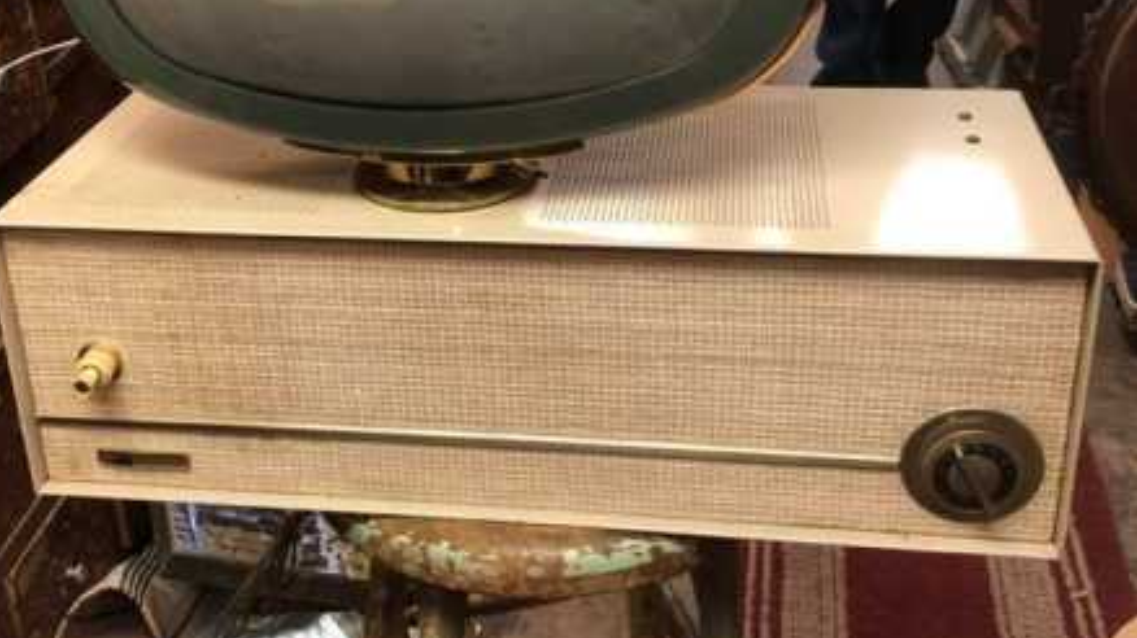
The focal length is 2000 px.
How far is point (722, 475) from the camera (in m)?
1.354
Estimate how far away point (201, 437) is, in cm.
142.0
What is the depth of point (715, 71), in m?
1.281
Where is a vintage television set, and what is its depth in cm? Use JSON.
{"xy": [486, 1], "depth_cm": 125.2}
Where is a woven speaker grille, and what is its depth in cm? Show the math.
Pixel: (559, 351)
Edges: (22, 328), (1073, 382)
Size in the image = sqrt((1073 - 22)^2 + (382 - 328)^2) = 1052 px
Physical size ≈ 69.9 cm
Distance = focal length * physical size / size in the image = 2000 * 69.9 / 1052 = 132.9 cm
